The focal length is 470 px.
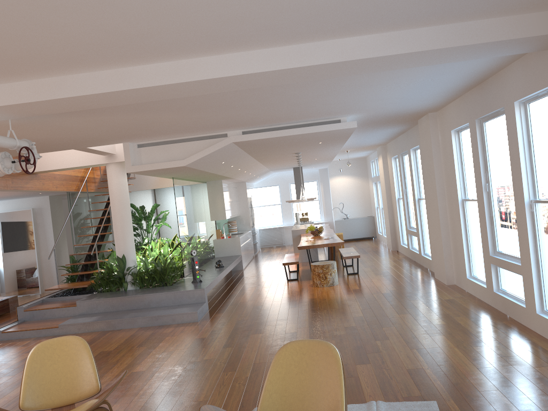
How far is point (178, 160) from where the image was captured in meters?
7.06

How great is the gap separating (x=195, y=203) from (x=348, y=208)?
23.3 feet

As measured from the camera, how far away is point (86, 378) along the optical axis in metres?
3.61

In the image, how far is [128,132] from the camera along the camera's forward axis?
20.1 ft

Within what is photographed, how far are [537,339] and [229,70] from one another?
384cm

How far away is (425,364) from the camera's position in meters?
4.28

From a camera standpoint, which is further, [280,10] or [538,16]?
[538,16]

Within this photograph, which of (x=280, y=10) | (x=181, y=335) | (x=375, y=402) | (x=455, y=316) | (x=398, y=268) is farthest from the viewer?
(x=398, y=268)

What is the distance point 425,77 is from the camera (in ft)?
16.0

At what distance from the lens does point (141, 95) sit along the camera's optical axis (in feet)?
13.1

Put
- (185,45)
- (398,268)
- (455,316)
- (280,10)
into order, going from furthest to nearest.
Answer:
(398,268) > (455,316) > (185,45) > (280,10)

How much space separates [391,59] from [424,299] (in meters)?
4.01

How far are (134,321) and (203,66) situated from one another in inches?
177

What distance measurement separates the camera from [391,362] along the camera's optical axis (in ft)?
14.5

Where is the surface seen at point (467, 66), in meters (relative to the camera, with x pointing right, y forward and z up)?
(1.87, 4.59, 1.35)

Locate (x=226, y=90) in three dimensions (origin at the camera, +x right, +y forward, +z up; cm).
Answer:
(-42, 414, 101)

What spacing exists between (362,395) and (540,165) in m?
2.79

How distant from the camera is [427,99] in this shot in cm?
620

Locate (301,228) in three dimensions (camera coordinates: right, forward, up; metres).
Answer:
(0.70, 12.22, -0.59)

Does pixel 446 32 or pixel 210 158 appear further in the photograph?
pixel 210 158

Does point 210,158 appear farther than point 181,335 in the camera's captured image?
Yes

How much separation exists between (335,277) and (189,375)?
4262 millimetres

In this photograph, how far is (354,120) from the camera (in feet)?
23.8
